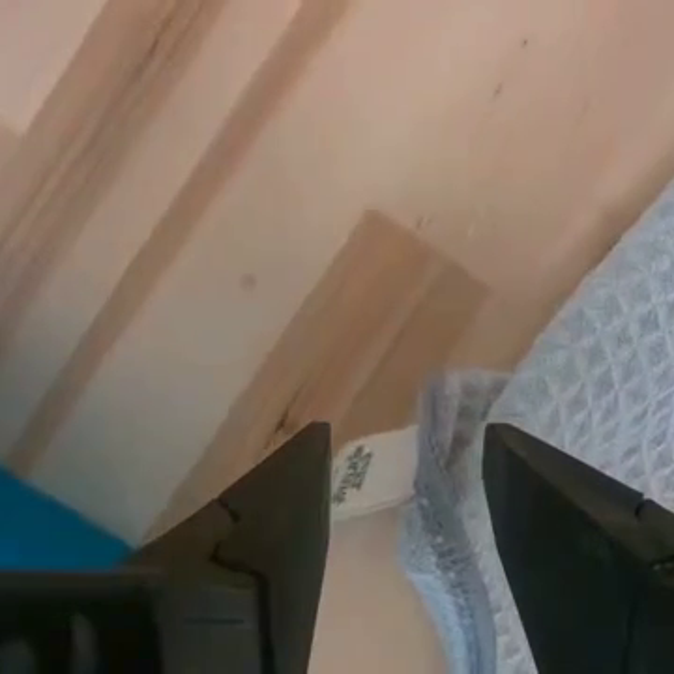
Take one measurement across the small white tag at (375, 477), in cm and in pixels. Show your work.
True size ≈ 1.8 cm
Edge pixels: (366, 439), (383, 508)
Size in pixels = √((383 - 366)² + (508 - 439)²) = 71 px
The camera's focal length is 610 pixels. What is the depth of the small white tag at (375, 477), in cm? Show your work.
Distance from the camera = focal length · true size / size in pixels = 610 · 1.8 / 71 = 15.5 cm
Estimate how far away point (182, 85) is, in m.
0.154
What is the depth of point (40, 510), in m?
0.154
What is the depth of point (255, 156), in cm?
15.4
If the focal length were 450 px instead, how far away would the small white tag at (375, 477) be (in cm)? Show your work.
Distance from the camera = focal length · true size / size in pixels = 450 · 1.8 / 71 = 11.4 cm
